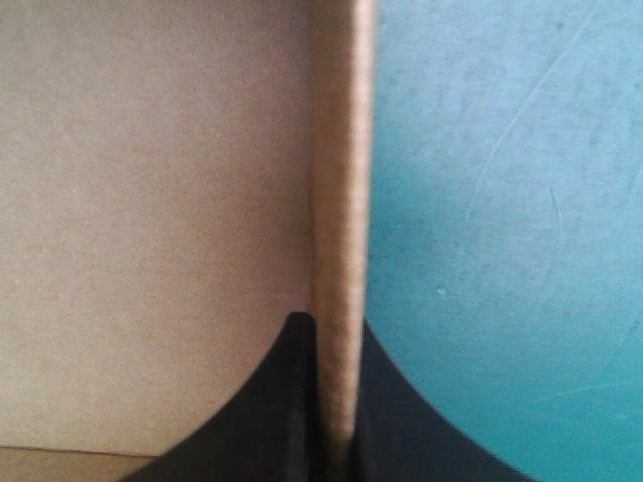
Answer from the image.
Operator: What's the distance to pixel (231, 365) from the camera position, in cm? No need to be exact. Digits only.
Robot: 17
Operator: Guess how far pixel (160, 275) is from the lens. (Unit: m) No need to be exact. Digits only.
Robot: 0.16
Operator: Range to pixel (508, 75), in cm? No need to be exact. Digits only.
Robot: 15
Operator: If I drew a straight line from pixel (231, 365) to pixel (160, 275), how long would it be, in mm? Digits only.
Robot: 40
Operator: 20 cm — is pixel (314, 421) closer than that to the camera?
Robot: Yes.
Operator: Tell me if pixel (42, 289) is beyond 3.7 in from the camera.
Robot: Yes.
